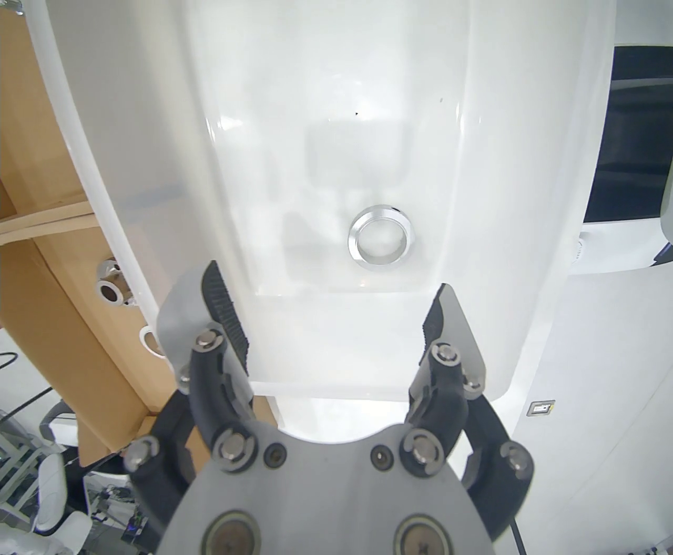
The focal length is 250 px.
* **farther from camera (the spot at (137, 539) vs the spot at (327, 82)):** the spot at (137, 539)
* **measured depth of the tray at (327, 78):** 15.1 centimetres
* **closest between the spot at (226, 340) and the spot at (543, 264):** the spot at (226, 340)
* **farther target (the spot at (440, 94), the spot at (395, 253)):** the spot at (395, 253)
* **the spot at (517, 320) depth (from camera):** 21.6 centimetres
